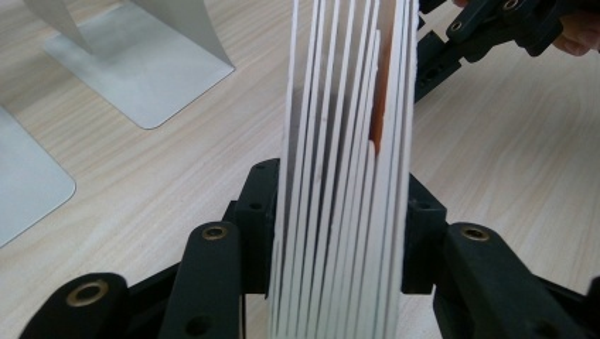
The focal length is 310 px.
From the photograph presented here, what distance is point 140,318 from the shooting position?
6.3 centimetres

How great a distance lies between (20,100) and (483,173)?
0.329 m

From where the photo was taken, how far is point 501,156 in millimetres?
222

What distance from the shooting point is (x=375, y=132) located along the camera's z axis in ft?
0.240

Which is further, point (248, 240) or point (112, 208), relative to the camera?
point (112, 208)

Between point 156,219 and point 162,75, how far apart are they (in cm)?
11.9

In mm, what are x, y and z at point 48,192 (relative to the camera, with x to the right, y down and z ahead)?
(-149, 14, 181)

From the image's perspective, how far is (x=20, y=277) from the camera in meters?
0.157

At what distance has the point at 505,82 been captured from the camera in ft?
0.866

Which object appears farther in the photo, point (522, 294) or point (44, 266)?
point (44, 266)

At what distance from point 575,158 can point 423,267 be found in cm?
22.9

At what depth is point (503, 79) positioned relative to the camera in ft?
0.872

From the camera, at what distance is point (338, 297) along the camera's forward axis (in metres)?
0.072

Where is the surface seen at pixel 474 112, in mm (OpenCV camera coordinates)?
(140, -45, 242)

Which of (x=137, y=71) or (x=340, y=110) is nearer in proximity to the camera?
(x=340, y=110)

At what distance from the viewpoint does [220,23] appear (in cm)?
27.3

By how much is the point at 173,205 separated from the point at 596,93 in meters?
0.356
